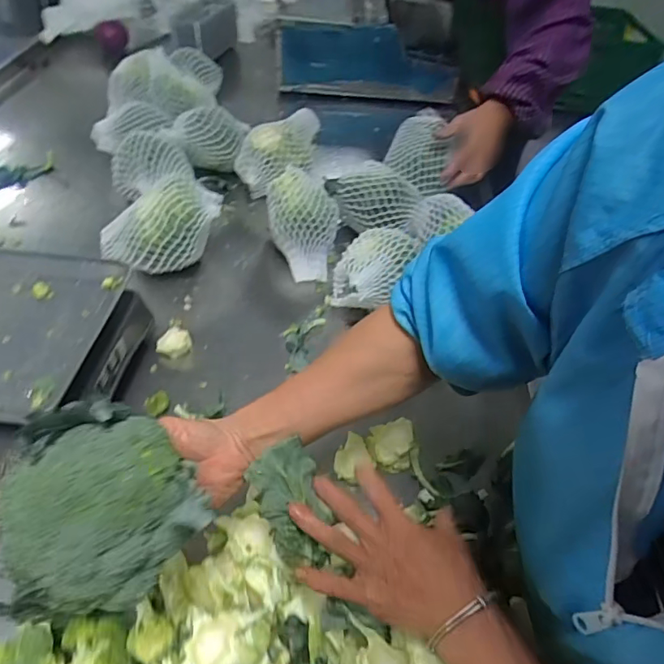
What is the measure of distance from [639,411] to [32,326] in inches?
22.59

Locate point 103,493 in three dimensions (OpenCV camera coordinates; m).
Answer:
(-0.126, 0.089, 0.279)

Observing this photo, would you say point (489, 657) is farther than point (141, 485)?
Yes

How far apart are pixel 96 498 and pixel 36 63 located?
4.154 feet

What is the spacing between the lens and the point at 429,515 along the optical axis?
0.53 m

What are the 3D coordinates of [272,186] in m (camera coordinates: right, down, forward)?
(-0.094, -0.229, 0.797)

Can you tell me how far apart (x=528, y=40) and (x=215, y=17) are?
0.86 metres

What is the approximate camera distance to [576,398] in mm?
285

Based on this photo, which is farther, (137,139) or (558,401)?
(137,139)

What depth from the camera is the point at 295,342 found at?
0.68 metres

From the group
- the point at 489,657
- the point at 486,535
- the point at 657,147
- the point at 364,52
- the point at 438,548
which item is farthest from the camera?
the point at 364,52

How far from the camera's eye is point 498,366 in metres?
0.38

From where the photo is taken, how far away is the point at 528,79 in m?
0.85

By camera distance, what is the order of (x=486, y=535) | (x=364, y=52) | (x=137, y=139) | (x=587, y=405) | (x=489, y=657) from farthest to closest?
(x=364, y=52) > (x=137, y=139) > (x=486, y=535) > (x=489, y=657) > (x=587, y=405)

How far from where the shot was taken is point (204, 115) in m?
0.90

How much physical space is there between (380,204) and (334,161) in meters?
0.33

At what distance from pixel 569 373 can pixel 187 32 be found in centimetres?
130.0

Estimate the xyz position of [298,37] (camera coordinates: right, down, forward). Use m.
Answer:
(-0.076, -0.663, 1.143)

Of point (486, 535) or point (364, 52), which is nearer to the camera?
point (486, 535)

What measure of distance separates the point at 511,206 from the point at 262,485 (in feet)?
0.92

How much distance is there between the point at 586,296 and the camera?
0.922ft

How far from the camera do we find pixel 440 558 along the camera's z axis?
15.01 inches

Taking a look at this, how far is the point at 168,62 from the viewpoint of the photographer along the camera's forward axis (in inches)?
41.78
